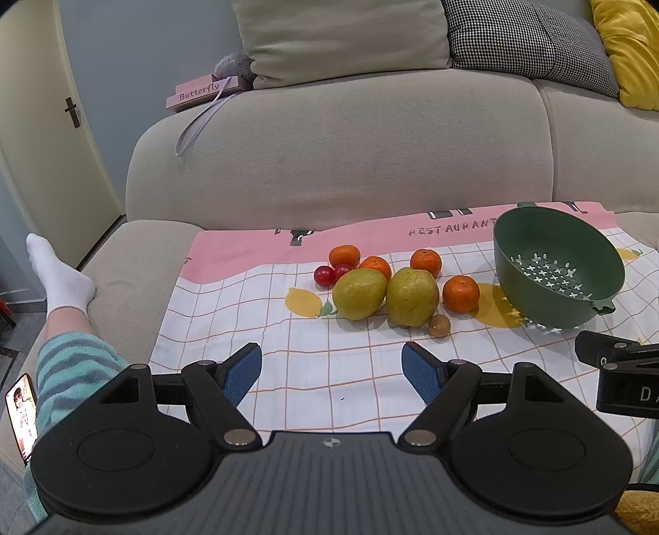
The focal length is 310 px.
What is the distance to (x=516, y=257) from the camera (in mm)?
402

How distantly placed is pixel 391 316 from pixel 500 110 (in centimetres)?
47.2

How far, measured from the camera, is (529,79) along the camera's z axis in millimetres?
484

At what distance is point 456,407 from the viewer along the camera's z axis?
0.235ft

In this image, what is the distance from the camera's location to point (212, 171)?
563 mm

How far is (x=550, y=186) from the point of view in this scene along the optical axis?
1.689ft

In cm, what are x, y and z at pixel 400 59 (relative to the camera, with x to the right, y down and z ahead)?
(13.7, -42.5, 48.7)

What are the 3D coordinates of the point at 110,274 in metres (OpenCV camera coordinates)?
(-0.414, 0.000, 0.468)

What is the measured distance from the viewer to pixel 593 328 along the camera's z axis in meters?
0.292

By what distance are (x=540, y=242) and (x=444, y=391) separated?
427 mm

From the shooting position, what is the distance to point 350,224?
1.830 ft

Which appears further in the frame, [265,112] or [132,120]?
[132,120]

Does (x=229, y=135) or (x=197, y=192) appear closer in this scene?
(x=229, y=135)

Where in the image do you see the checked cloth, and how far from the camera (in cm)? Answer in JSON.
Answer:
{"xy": [288, 362], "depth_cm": 34.8}

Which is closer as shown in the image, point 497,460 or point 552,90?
point 497,460

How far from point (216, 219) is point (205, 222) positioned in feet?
0.097

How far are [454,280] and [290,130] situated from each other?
39.6 centimetres

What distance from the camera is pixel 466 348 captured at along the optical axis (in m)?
0.321
